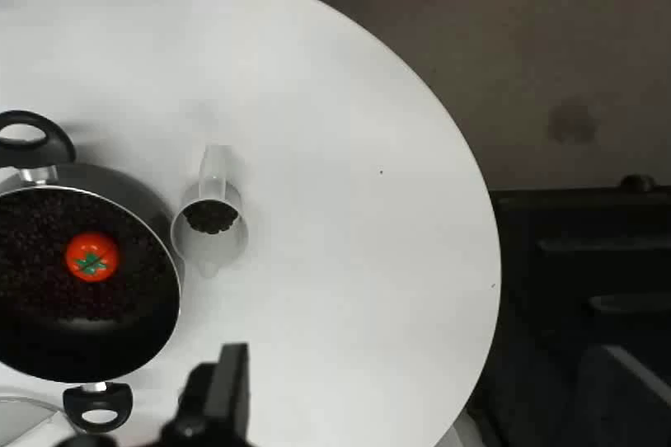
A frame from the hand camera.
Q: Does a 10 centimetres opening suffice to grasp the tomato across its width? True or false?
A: true
